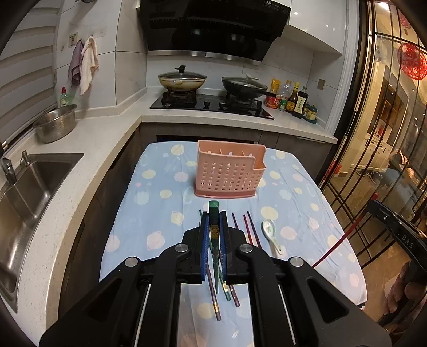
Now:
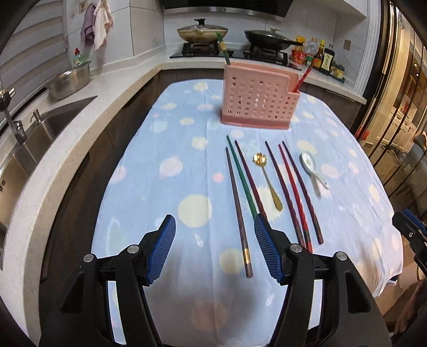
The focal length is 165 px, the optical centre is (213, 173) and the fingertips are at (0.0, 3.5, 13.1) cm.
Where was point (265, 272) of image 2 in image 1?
[230, 317]
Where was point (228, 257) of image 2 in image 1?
[203, 308]
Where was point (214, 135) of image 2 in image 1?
[189, 209]
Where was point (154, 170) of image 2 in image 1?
[142, 242]
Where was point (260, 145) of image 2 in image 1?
[227, 217]
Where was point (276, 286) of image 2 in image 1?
[239, 325]
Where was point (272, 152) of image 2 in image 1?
[237, 223]
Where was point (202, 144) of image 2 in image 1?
[179, 219]
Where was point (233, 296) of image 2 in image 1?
[209, 333]
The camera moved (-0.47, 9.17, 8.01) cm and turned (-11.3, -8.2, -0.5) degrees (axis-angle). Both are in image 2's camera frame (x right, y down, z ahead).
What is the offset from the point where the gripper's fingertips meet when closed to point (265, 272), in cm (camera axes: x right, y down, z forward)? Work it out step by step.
Same point in image 1: (230, 317)
Lens distortion: too large to triangulate
Depth ≈ 18.1 cm
Right of the camera ≈ 6.8 cm
Down from the camera ≈ 13.2 cm
Offset = (right, down, depth) - fingertips = (6.8, 13.2, 18.1) - (0.0, 3.5, 13.1) = (6.8, 9.7, 5.0) cm
Would the fingertips close on that exact spot? no
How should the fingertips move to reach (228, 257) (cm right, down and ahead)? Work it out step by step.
Same point in image 1: (203, 308)
Lens distortion: too large to triangulate
Depth ≈ 19.5 cm
Right of the camera ≈ 1.9 cm
Down from the camera ≈ 11.0 cm
Offset = (right, down, depth) - fingertips = (1.9, 11.0, 19.5) - (0.0, 3.5, 13.1) = (1.9, 7.5, 6.4) cm
Would the fingertips close on that exact spot? no
